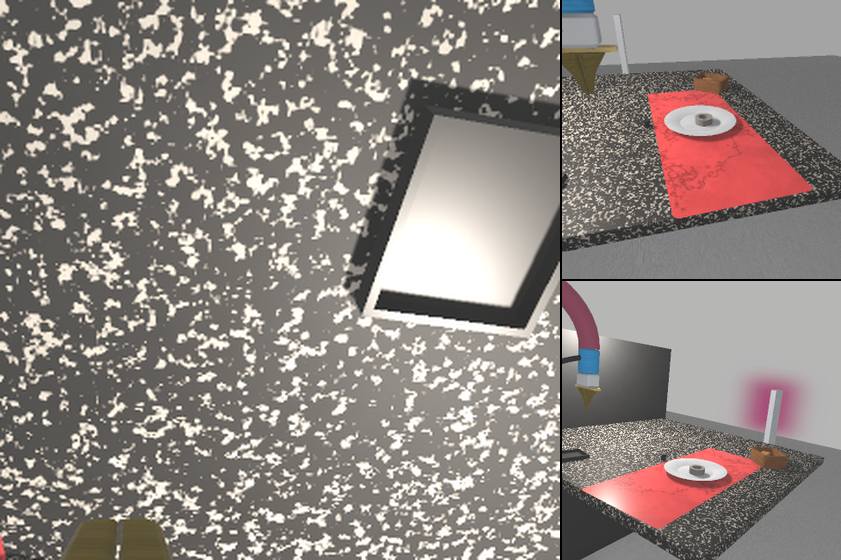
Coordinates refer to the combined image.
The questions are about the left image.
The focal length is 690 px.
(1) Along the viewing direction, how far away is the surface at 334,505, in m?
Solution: 0.400m
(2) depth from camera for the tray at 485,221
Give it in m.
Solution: 0.313m
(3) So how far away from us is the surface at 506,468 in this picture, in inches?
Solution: 15.8in
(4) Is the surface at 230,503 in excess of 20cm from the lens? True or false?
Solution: true
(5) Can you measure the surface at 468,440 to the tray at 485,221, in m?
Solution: 0.134m
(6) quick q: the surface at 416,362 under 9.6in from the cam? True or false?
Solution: false
